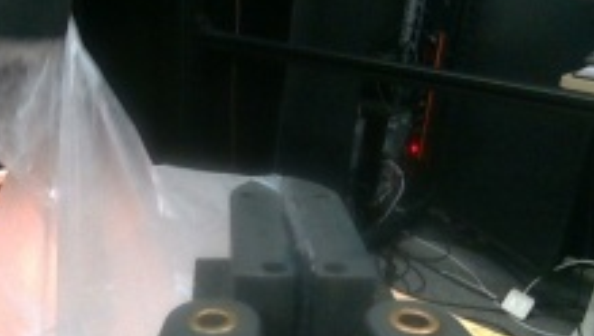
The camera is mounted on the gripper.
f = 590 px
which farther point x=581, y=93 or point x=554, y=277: point x=554, y=277
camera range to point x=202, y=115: 1.43 m
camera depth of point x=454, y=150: 1.86 m
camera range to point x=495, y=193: 1.77 m
